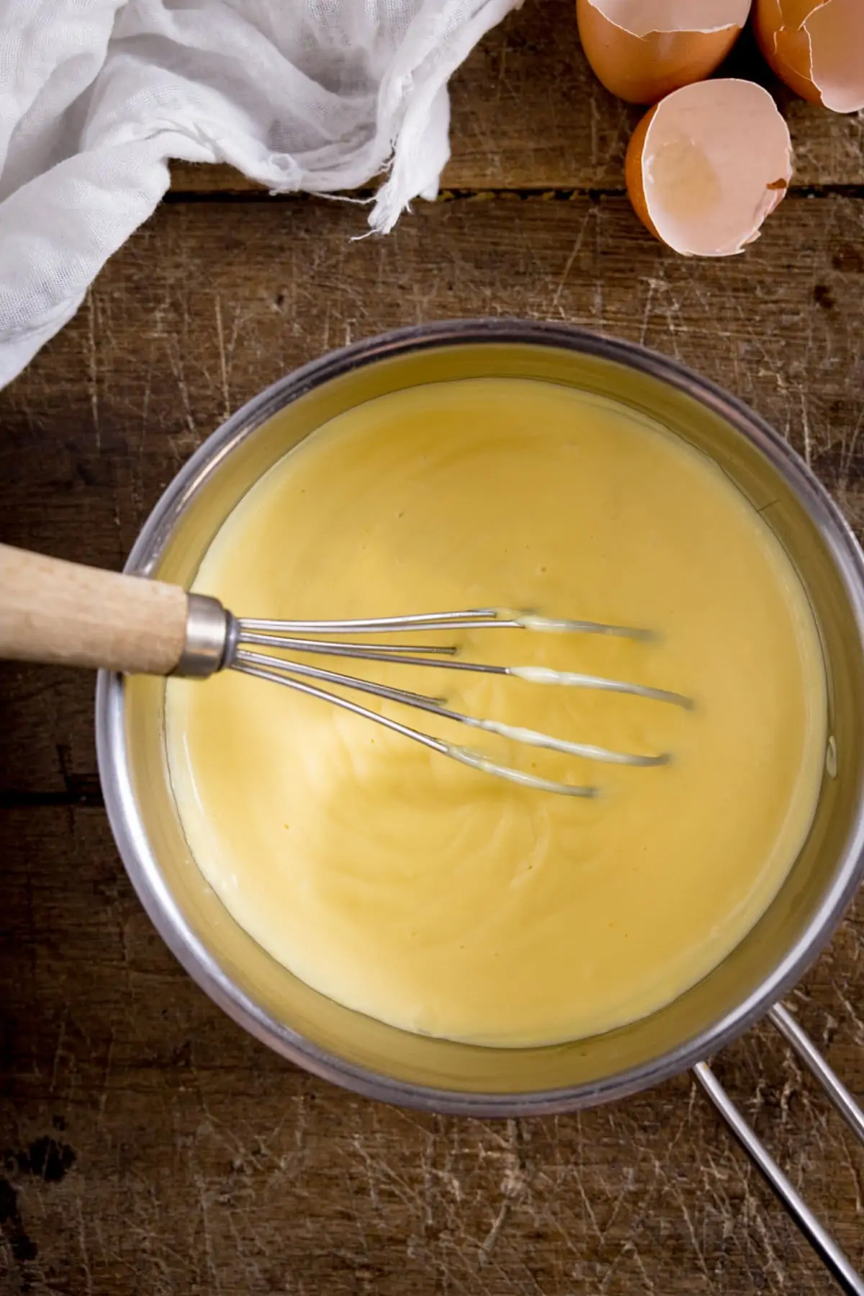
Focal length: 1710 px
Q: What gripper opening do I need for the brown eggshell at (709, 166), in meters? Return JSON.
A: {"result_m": 0.044}
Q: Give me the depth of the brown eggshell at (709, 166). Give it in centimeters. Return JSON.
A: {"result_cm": 41.4}
